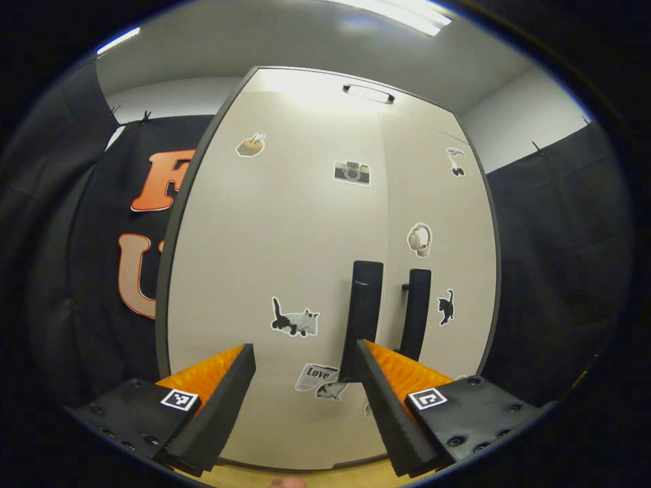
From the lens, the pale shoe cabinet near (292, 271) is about 22.7 centimeters away.
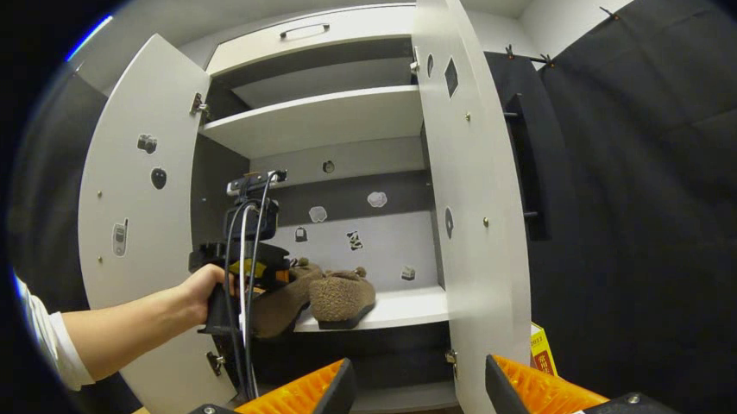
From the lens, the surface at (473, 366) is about 24.8 centimeters away.
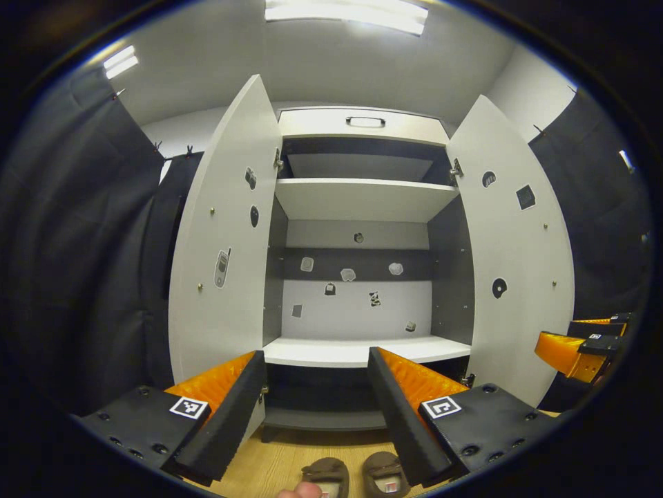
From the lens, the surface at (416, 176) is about 76.8 centimeters away.
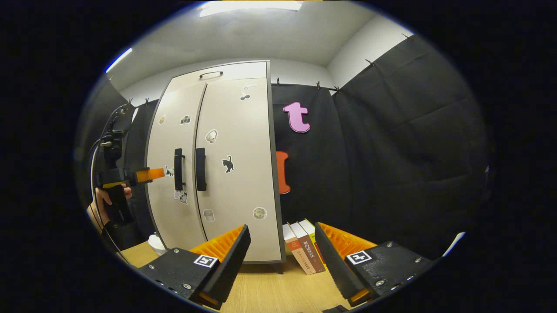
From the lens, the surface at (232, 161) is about 40.4 centimeters away.
